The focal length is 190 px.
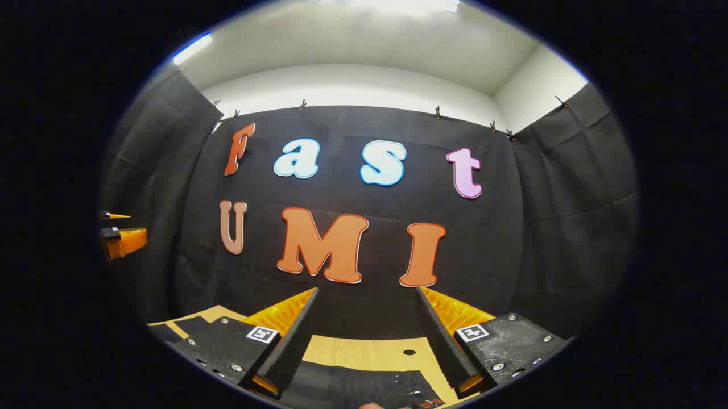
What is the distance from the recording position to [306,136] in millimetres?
793

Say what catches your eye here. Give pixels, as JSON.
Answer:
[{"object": "tabletop", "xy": [364, 352]}]

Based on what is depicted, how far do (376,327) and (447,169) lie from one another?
33.85 inches

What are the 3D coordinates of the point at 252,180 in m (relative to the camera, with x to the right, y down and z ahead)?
(-0.525, -0.152, 0.729)

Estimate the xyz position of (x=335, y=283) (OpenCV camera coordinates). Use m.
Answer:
(-0.114, 0.326, 0.648)

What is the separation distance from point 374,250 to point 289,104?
4.429 ft

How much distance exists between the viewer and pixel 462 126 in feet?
2.831

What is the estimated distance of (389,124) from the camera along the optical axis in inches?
32.77

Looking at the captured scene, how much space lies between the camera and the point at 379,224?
0.693m

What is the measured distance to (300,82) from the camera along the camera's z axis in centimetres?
119.4

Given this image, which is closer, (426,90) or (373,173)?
(373,173)

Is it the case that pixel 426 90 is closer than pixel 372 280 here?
No

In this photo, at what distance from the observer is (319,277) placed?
2.138 ft

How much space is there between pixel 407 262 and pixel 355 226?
0.836ft

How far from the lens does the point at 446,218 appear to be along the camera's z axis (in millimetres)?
708

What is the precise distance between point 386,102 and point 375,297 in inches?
57.17

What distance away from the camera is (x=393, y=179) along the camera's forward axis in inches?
29.15
